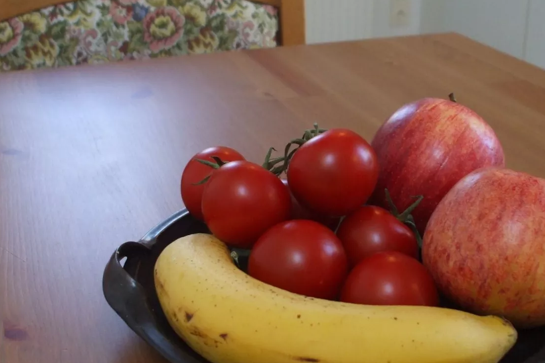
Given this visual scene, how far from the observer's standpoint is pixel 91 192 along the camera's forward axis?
2.56 ft

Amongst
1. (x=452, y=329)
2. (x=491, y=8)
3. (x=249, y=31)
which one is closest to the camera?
(x=452, y=329)

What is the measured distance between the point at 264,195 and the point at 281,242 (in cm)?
4

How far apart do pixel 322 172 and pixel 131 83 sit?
63 centimetres

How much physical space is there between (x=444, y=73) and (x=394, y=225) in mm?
630

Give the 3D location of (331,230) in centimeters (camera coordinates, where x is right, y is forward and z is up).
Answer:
(4, 55, -4)

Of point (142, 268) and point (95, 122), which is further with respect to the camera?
point (95, 122)

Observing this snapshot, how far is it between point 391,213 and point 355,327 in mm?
155

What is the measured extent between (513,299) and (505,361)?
0.04 metres

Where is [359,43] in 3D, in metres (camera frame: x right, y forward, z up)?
(0.14, 1.27, 0.23)

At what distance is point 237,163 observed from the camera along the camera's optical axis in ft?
1.81

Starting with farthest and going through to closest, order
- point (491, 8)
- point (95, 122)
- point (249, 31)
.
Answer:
1. point (491, 8)
2. point (249, 31)
3. point (95, 122)

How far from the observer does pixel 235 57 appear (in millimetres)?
1209

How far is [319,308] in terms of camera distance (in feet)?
1.52

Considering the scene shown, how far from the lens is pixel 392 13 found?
10.3 ft

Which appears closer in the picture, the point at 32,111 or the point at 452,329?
the point at 452,329

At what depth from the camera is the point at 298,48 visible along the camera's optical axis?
1.25 m

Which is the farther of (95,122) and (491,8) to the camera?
(491,8)

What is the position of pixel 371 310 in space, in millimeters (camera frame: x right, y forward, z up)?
(60, 464, -78)

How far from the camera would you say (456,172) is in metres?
0.60

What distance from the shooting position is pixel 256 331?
45 cm

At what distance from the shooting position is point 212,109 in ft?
3.28

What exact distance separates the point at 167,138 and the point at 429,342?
54 centimetres
